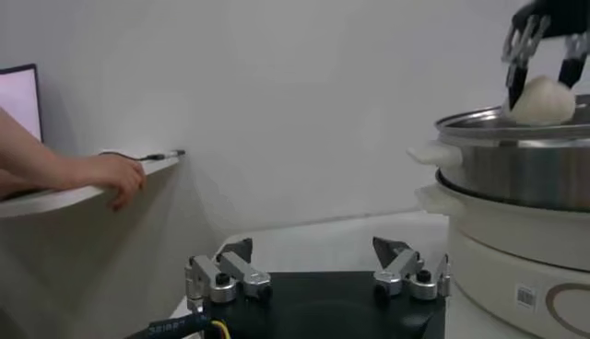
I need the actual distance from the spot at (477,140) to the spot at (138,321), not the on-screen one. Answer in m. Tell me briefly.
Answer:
The distance of the spot at (477,140) from the spot at (138,321) is about 0.911 meters.
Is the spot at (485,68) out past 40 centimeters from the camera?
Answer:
yes
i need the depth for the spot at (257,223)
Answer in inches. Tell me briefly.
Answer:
The range from the camera to the spot at (257,223) is 28.7 inches.
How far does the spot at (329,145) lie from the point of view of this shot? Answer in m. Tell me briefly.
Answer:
From where the picture was taken, the spot at (329,145) is about 0.675 meters away.
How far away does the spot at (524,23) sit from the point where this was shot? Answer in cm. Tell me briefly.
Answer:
Looking through the camera, the spot at (524,23) is about 35.6 centimeters away.
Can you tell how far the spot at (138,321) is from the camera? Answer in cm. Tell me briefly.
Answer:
The distance between the lens and the spot at (138,321) is 81.6 centimeters.
